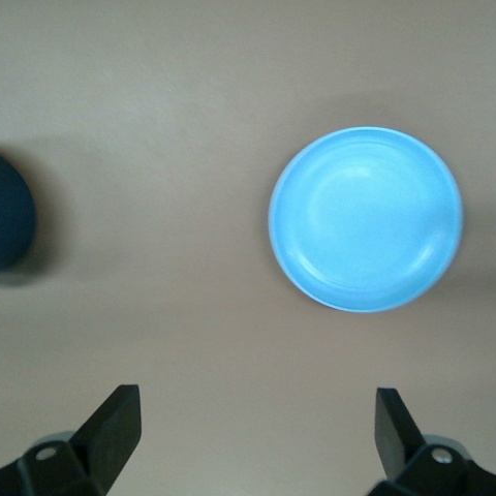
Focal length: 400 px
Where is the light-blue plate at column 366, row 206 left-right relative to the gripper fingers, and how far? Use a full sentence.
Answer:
Centering the tool tip on the light-blue plate at column 366, row 206 calls for a sideways translation of 0.099 m to the right.
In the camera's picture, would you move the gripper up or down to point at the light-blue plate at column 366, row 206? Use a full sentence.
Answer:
In my own camera frame, to point at the light-blue plate at column 366, row 206 I have to go up.
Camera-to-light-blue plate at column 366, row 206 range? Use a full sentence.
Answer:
The range from the camera to the light-blue plate at column 366, row 206 is 0.436 m.
